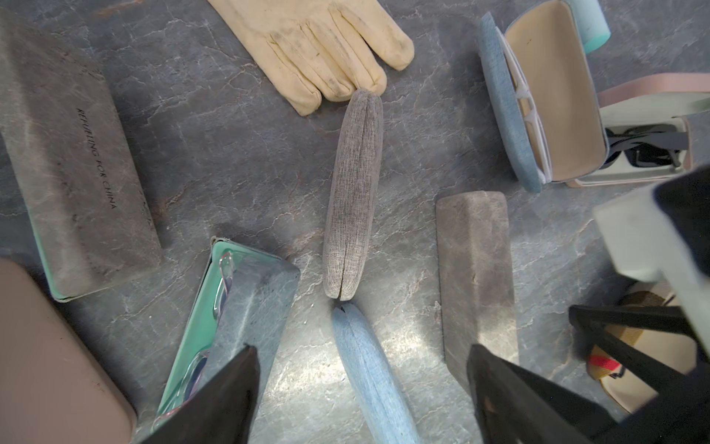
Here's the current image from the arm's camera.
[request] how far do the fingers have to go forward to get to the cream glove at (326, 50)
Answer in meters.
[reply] ~0.211 meters
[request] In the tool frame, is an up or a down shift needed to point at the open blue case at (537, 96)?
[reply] up
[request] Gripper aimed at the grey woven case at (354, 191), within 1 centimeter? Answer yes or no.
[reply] no
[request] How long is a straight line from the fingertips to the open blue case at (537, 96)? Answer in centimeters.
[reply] ~27.9 centimeters
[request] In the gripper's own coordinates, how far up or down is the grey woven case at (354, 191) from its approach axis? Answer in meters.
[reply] up by 0.022 meters
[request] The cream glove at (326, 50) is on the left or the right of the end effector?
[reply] left
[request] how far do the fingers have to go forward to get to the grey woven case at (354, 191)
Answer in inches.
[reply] ~4.3 inches
